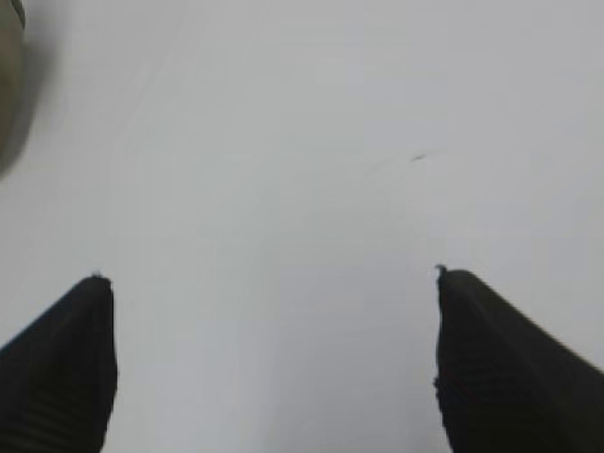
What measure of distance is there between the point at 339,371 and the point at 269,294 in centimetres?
5.4

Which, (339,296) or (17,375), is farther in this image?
(339,296)

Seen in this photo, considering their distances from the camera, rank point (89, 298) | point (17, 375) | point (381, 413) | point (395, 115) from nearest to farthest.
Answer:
1. point (17, 375)
2. point (89, 298)
3. point (381, 413)
4. point (395, 115)

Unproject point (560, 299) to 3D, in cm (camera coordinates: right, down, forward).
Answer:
(12.6, 3.5, 32.1)

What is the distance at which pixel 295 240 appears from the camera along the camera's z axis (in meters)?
0.350

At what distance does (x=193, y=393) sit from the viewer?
313 mm

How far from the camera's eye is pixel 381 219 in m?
0.352

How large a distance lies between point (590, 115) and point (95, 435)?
350 millimetres

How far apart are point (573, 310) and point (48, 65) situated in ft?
1.183

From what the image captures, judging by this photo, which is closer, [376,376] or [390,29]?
[376,376]

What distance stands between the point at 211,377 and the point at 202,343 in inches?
0.72

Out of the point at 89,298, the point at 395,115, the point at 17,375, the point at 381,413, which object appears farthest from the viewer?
the point at 395,115

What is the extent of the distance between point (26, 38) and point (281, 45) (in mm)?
186

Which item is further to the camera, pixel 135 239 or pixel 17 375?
pixel 135 239

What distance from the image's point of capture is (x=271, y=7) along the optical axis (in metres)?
0.447

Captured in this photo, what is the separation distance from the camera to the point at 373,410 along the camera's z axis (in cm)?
30.2

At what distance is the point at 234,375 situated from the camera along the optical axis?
0.316m

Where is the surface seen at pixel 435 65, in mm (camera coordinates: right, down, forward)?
(85, -102, 407)

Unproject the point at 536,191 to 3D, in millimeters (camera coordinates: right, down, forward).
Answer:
(128, -19, 354)

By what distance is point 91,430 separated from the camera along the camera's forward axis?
0.348 feet

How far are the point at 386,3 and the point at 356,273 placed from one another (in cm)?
20.9

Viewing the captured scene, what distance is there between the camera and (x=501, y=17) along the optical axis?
42.4cm

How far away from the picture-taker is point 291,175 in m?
0.372
